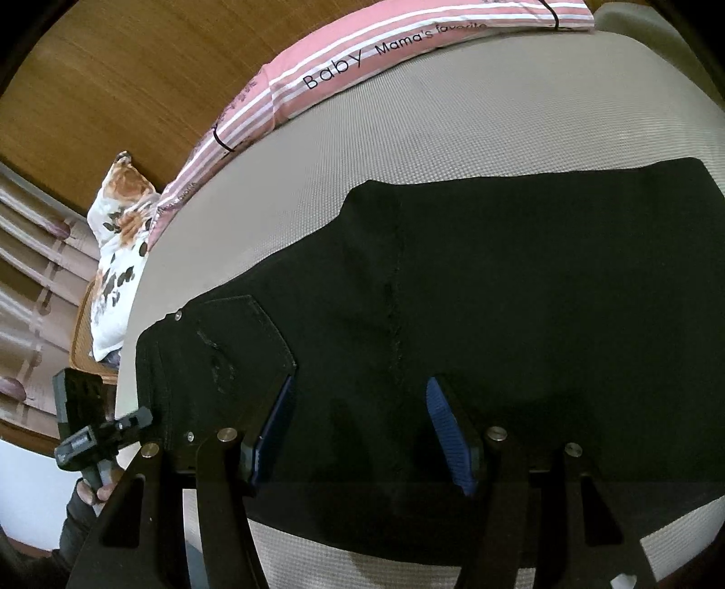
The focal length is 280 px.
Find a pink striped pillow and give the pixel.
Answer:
[363,59]

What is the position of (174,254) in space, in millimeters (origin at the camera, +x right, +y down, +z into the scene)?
(-349, -100, 433)

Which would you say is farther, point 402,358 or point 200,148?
point 200,148

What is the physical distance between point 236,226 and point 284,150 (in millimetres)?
126

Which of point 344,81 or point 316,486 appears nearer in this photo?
point 316,486

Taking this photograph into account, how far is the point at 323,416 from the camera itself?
0.503 ft

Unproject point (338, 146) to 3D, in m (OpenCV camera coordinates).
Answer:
(-0.024, -0.173, 0.264)

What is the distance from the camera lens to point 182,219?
483 millimetres

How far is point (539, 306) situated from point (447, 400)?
0.07 metres

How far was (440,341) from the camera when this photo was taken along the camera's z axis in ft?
0.44

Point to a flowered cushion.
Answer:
(118, 236)

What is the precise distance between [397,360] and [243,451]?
92 mm

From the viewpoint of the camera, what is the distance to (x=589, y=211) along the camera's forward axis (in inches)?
4.34

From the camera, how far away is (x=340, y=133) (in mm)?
273

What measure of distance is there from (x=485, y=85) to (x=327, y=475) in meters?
0.35

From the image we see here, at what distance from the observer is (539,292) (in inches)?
4.57

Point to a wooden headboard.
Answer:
[113,68]

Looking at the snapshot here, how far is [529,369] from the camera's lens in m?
0.11

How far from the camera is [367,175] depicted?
0.723ft

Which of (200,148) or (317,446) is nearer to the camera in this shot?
(317,446)

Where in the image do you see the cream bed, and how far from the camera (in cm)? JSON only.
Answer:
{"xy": [453, 136], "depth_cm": 18.8}
